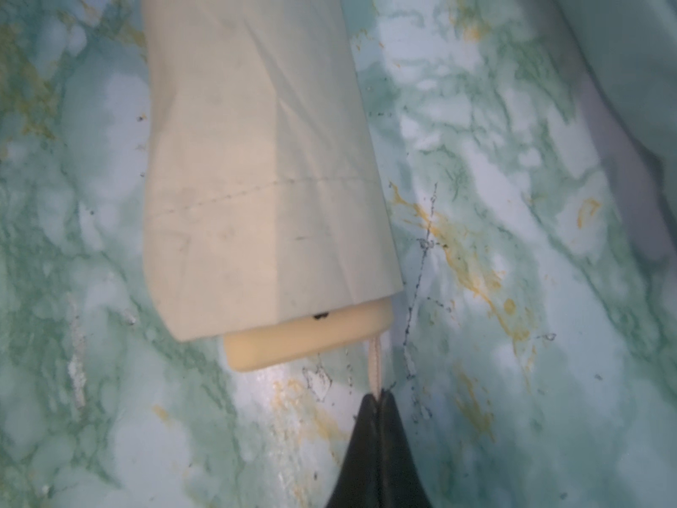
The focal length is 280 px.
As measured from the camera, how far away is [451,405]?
0.10 m

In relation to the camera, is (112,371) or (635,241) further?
(112,371)

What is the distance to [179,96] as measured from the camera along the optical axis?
80mm

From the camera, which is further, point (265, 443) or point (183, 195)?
point (265, 443)

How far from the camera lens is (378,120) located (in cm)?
11.9

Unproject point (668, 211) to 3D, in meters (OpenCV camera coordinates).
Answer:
(0.127, -0.015, 0.096)

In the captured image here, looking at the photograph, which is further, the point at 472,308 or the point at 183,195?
the point at 472,308

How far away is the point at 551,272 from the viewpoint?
101 mm

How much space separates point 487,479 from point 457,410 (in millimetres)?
24

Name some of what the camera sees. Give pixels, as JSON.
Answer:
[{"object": "umbrella handle", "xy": [296, 340]}]

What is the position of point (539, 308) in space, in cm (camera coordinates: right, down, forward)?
(7.6, 1.9, 10.1)

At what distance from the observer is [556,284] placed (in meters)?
0.10

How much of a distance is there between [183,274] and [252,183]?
2.7cm

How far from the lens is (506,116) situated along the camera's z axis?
0.11 metres

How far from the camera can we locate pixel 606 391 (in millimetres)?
94

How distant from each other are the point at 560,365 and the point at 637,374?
2.7 centimetres

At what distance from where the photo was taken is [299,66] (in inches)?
3.37

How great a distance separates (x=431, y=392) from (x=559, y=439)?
0.05 meters
